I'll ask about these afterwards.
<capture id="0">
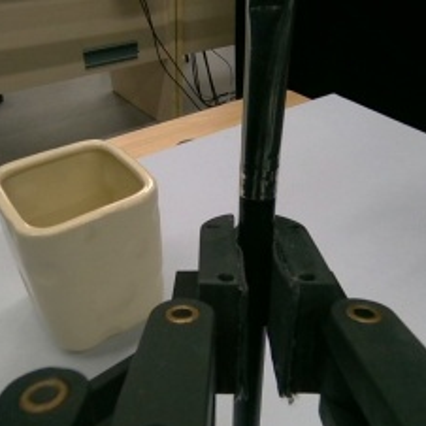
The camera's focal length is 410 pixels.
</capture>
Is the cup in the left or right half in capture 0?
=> Left.
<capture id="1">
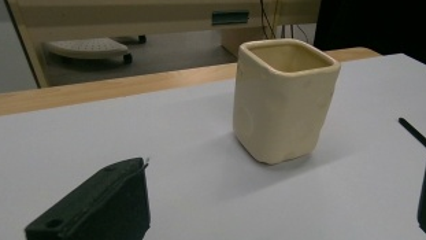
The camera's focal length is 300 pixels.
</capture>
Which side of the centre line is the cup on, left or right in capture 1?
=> Right.
